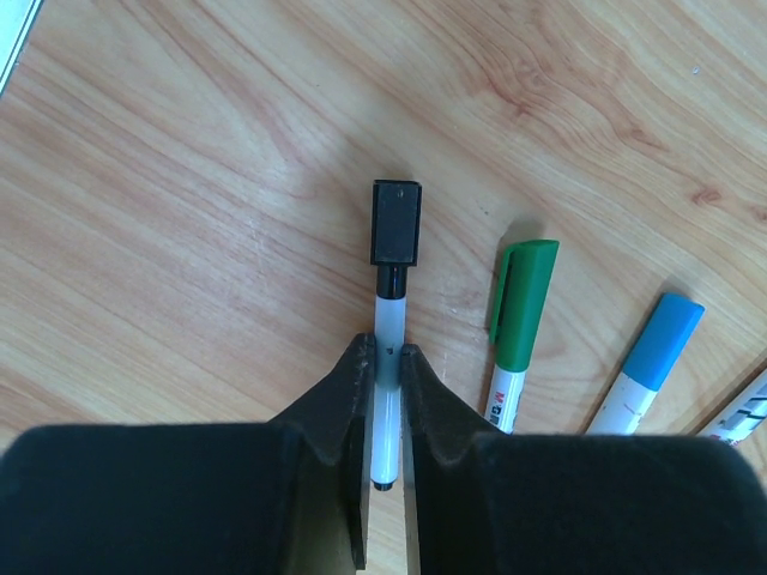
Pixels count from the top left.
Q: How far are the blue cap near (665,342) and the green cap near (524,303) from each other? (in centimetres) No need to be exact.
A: Estimated: 5 cm.
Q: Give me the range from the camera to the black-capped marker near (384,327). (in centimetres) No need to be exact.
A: Depth: 14 cm.
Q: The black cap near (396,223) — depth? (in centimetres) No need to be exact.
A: I'd estimate 12 cm.
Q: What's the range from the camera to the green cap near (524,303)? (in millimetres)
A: It's about 139 mm away.
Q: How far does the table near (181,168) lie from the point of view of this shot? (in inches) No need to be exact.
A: It's roughly 5 in from the lens.
